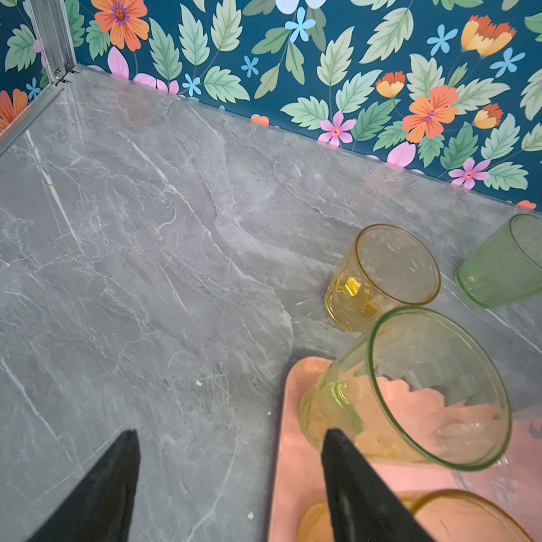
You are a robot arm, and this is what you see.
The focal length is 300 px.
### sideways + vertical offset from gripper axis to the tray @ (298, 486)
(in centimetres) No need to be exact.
6 cm right; 17 cm down.

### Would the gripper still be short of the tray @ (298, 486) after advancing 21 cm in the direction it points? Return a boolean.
false

